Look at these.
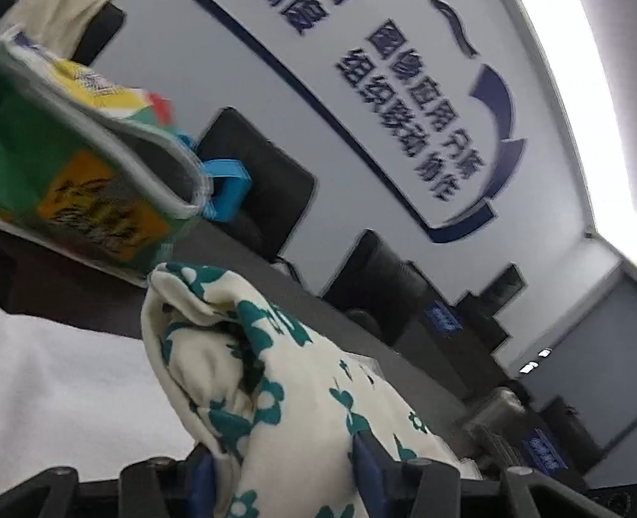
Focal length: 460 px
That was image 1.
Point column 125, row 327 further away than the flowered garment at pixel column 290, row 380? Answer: Yep
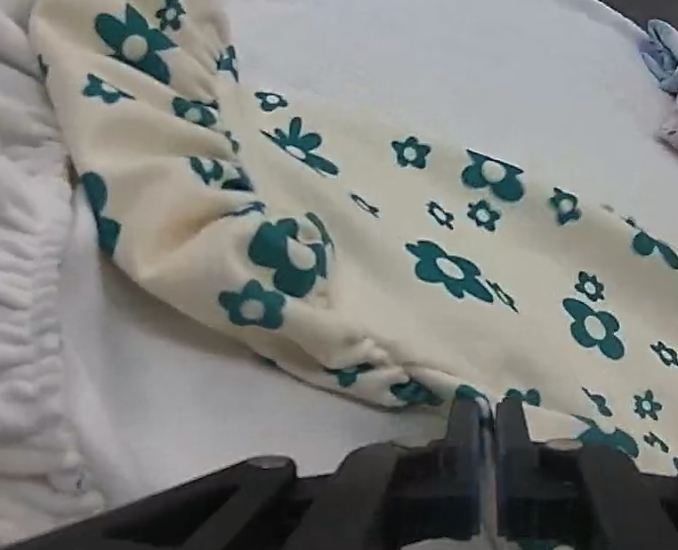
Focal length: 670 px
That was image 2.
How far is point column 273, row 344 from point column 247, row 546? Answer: 0.088 m
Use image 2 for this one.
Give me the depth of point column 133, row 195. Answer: 0.165 m
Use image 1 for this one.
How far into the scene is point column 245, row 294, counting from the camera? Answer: 0.142 m
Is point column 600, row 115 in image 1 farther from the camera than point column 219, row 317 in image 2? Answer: Yep
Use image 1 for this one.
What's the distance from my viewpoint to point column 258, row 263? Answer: 0.960 m
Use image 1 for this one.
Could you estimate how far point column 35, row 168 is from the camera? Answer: 0.355 m
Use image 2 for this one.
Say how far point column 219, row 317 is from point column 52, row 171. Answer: 0.058 m
